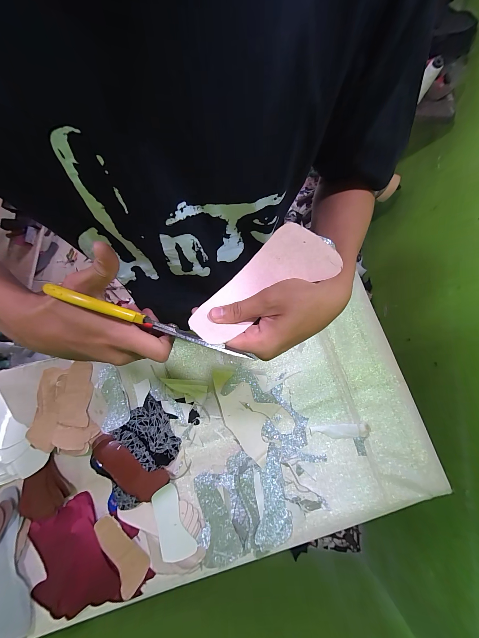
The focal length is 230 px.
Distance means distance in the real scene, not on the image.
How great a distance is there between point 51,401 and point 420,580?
4.264 feet

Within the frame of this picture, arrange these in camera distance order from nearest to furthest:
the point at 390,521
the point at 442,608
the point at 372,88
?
the point at 372,88 → the point at 442,608 → the point at 390,521

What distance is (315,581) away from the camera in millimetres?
1031

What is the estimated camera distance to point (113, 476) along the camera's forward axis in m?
0.550

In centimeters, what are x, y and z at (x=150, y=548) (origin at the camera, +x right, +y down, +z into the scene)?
(-20.9, 53.6, 54.9)

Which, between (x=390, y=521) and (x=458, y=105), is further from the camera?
(x=390, y=521)

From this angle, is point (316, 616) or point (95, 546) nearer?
point (95, 546)

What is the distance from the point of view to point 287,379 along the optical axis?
640 mm

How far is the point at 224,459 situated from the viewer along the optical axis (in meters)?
0.592

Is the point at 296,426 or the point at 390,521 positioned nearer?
the point at 296,426

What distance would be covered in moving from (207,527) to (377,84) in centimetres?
80.4

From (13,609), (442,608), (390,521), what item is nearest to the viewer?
(13,609)

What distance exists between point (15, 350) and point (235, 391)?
1110mm

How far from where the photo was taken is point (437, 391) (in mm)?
835

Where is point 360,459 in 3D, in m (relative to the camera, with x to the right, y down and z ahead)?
(0.308, 0.358, 0.598)

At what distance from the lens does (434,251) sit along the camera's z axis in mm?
900

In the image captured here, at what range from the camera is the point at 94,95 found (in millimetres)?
160

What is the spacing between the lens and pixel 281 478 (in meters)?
0.579

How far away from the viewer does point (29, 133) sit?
0.542ft

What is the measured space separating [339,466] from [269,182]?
66.4cm

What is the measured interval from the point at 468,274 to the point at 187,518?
42.44 inches

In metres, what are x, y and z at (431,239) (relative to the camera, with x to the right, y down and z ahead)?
(0.750, -0.310, 0.915)

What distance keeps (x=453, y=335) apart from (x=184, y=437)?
920 mm
